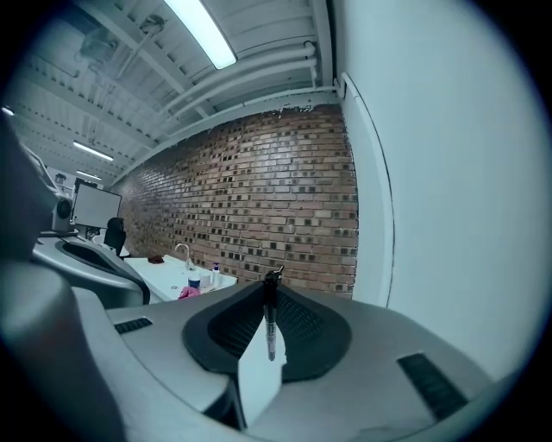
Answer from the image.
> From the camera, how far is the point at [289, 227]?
about 91.2 cm
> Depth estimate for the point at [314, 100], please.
about 102.5 cm
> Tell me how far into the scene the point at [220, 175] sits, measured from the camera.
about 117.8 cm
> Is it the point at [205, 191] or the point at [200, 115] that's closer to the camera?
the point at [205, 191]
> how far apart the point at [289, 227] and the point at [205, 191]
about 90.7 cm
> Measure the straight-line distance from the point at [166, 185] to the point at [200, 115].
about 115.5 cm
